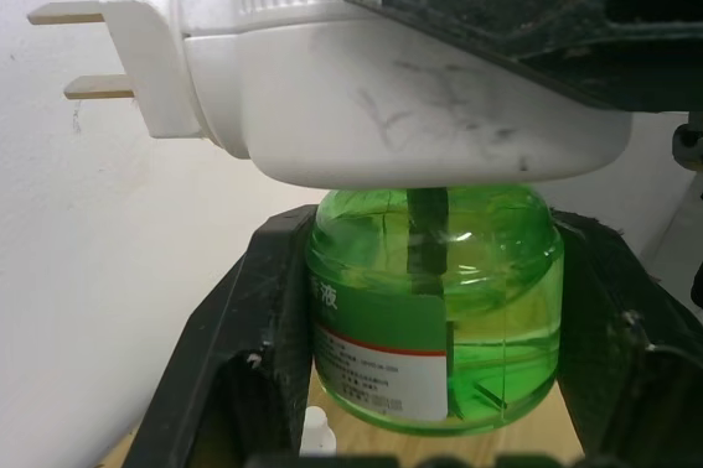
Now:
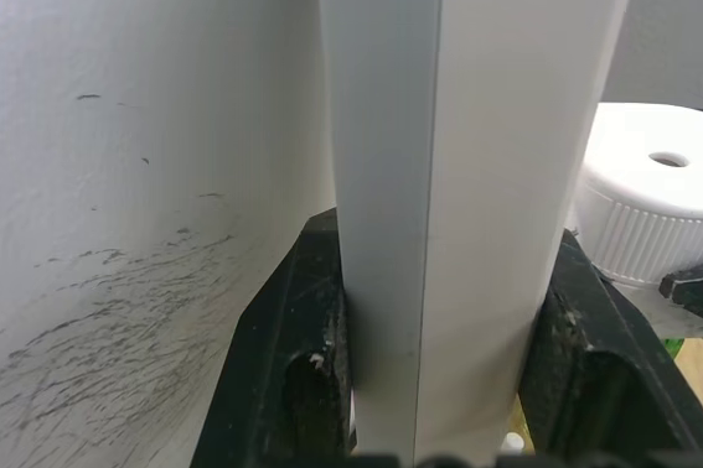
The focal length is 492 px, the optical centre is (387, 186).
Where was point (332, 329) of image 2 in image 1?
on the gripper
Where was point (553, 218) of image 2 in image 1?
moved
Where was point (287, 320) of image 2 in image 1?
on the gripper
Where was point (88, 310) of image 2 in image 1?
moved
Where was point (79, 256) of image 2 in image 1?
moved
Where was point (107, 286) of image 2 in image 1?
moved
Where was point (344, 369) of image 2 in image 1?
on the gripper
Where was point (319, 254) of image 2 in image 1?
on the gripper
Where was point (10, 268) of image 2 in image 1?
out of view
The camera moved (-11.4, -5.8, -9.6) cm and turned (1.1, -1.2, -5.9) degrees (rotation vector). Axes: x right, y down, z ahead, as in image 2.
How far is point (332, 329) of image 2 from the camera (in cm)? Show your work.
Same point in image 1: it moves with the camera, so can't triangulate
Depth ~ 6.0 cm
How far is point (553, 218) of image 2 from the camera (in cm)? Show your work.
Same point in image 1: it moved, so can't triangulate
Depth ~ 5.8 cm
